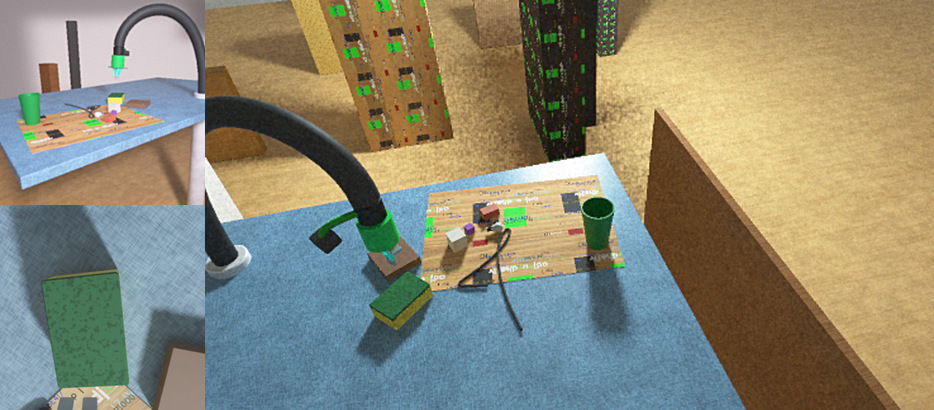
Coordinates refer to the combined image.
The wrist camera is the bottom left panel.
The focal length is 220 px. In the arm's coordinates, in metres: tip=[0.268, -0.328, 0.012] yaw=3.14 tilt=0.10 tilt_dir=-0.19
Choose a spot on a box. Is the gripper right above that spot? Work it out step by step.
Box: pixel (198, 379)
Where the gripper would land: (93, 346)
Offset right in the picture: about 0.102 m
Offset up in the picture: about -0.039 m
Picture right, in the arm's axes = (cos(yaw), sin(yaw)) = (cos(3.14), sin(3.14)) = (-1.000, 0.002)
Picture up, in the arm's axes = (-sin(yaw), cos(yaw)) = (-0.002, -1.000)
Move = offset right * picture right + offset up * picture up = 0.102 * (-1.000, 0.002) + (-0.039) * (-0.002, -1.000) = (-0.102, 0.039) m
Target = tip + move = (0.268, -0.328) + (-0.102, 0.039) = (0.166, -0.289) m
Distance to move = sqrt((-0.102)^2 + 0.039^2) = 0.109 m
Lined up (within 0.02 m)? 0.109 >= 0.02, so no
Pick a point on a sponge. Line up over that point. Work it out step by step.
Sponge: pixel (86, 329)
Where the gripper would land: (93, 346)
Offset right in the picture: about -0.006 m
Offset up in the picture: about 0.017 m
Picture right, in the arm's axes = (cos(yaw), sin(yaw)) = (cos(3.14), sin(3.14)) = (-1.000, 0.002)
Picture up, in the arm's axes = (-sin(yaw), cos(yaw)) = (-0.002, -1.000)
Move = offset right * picture right + offset up * picture up = -0.006 * (-1.000, 0.002) + 0.017 * (-0.002, -1.000) = (0.006, -0.017) m
Target = tip + move = (0.268, -0.328) + (0.006, -0.017) = (0.274, -0.345) m
Distance to move = sqrt(0.006^2 + (-0.017)^2) = 0.018 m
Lined up before moving (within 0.02 m)? 0.018 < 0.02, so yes
